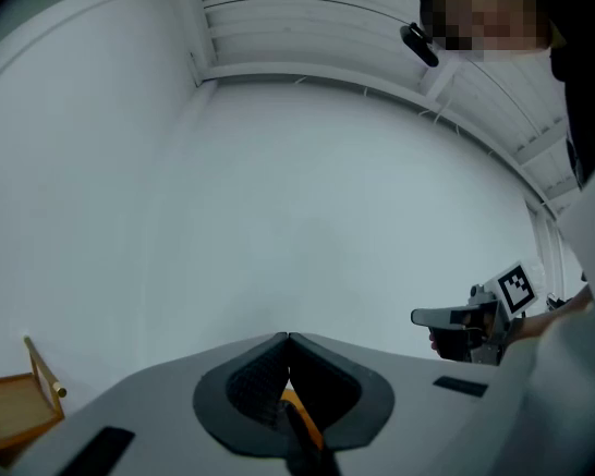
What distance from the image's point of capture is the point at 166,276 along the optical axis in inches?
24.26

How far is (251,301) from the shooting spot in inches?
25.02

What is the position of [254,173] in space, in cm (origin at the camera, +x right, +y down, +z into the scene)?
(-21.4, -32.8, 79.4)

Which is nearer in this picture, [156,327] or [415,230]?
[156,327]

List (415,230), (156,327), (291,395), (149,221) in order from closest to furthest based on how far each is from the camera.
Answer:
(291,395) → (156,327) → (149,221) → (415,230)

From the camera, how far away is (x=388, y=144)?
36.84 inches

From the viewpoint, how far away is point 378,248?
750 millimetres

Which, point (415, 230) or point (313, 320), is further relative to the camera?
point (415, 230)

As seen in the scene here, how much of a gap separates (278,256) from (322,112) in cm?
98.1

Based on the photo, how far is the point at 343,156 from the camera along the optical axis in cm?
87.3

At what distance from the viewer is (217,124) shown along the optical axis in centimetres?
86.5

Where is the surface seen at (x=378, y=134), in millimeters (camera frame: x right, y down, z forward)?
(537, -692, 951)

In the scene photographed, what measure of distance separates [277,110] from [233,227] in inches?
32.69

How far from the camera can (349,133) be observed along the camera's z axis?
3.038ft

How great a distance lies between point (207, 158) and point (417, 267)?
4.131 feet

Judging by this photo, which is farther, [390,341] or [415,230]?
[415,230]

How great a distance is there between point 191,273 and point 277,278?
38.9 centimetres

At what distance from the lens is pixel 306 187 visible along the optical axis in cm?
80.0

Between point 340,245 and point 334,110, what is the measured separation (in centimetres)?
93.8

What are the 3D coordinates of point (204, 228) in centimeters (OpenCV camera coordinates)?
(-42.8, -5.1, 69.5)

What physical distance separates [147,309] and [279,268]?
2.218ft

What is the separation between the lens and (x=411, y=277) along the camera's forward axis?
72.7 cm

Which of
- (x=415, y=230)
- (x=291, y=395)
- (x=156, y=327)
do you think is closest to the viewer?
(x=291, y=395)
